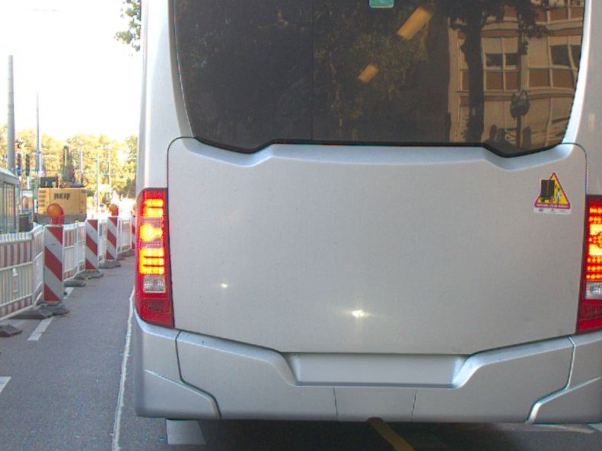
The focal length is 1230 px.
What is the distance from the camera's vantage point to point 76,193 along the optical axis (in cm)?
6271

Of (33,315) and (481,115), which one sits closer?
(481,115)

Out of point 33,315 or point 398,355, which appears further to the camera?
point 33,315

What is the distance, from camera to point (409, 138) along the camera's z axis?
20.6 ft

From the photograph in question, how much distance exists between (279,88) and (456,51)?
3.02ft

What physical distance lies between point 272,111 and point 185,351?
4.09 ft

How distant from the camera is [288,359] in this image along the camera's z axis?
6.30 metres

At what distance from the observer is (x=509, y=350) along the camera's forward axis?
6.34m

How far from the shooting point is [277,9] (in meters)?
6.27

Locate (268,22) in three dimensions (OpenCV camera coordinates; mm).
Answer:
(-169, -986, 6238)

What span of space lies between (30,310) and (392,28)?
11.0 meters

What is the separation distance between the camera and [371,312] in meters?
6.27

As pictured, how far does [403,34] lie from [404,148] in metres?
0.56

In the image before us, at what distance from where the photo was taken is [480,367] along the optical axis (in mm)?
6298

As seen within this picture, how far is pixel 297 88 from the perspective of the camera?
6.26 m

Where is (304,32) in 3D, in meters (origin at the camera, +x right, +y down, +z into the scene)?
(0.02, -0.94, 6.26)

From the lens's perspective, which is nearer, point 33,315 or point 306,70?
point 306,70

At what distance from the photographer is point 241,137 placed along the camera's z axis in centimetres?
626

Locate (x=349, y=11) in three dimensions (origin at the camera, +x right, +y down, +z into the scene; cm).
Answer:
(25, -105, 630)

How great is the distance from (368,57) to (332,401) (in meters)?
1.68

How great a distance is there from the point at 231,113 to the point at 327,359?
1298mm
